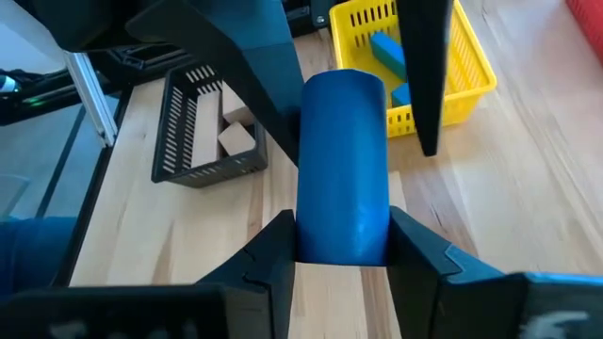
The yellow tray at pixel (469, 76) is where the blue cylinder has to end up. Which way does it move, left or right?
Right
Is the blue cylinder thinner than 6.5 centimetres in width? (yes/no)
Yes
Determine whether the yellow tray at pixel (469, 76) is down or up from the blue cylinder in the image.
Up
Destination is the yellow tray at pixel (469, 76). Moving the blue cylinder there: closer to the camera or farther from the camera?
Farther
